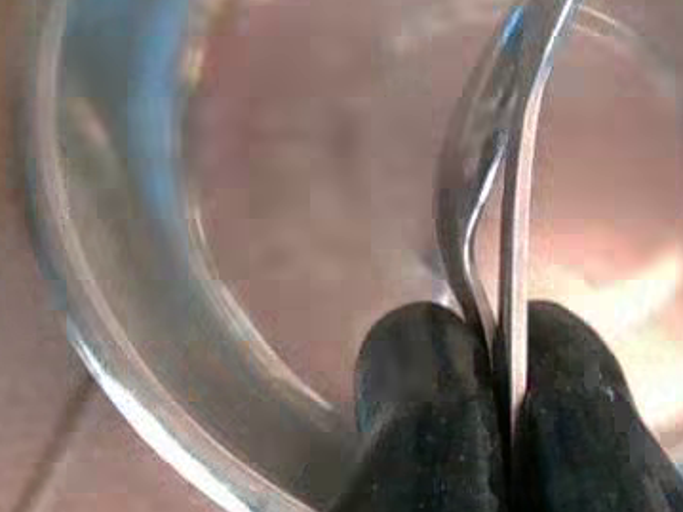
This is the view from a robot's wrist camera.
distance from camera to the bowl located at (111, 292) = 14 cm
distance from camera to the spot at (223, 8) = 17 cm
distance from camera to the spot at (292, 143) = 16 cm
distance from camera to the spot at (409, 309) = 9 cm
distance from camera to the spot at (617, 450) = 6 cm
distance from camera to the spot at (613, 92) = 17 cm
